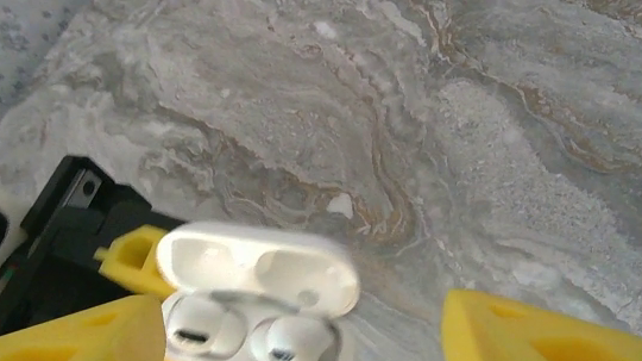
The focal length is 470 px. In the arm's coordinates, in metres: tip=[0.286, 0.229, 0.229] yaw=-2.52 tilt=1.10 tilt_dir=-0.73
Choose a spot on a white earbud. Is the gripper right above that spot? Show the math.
White earbud: at (202, 328)
Spot straight below the gripper: (361, 347)
Gap right in the picture ≈ -0.037 m
Gap up in the picture ≈ 0.005 m
Picture right, in the arm's axes = (cos(yaw), sin(yaw)) = (cos(-2.52), sin(-2.52)) = (-0.813, -0.582)
Picture up, in the arm's axes = (-sin(yaw), cos(yaw)) = (0.582, -0.813)
Move = gap right × picture right + gap up × picture up = -0.037 × (-0.813, -0.582) + 0.005 × (0.582, -0.813) = (0.033, 0.017) m
Goal = tip + move = (0.286, 0.229) + (0.033, 0.017) = (0.319, 0.246) m
Distance to move = √(0.033² + 0.017²) = 0.037 m
Lined up (within 0.02 m)? 0.037 ≥ 0.02, so no
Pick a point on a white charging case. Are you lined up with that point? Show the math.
White charging case: at (265, 272)
Spot straight below the gripper: (361, 347)
Gap right in the picture ≈ -0.020 m
Gap up in the picture ≈ 0.018 m
Picture right, in the arm's axes = (cos(yaw), sin(yaw)) = (cos(-2.52), sin(-2.52)) = (-0.813, -0.582)
Picture up, in the arm's axes = (-sin(yaw), cos(yaw)) = (0.582, -0.813)
Move = gap right × picture right + gap up × picture up = -0.020 × (-0.813, -0.582) + 0.018 × (0.582, -0.813) = (0.027, -0.003) m
Goal = tip + move = (0.286, 0.229) + (0.027, -0.003) = (0.313, 0.226) m
Distance to move = √(0.027² + (-0.003)²) = 0.027 m
Lined up (within 0.02 m)? 0.027 ≥ 0.02, so no
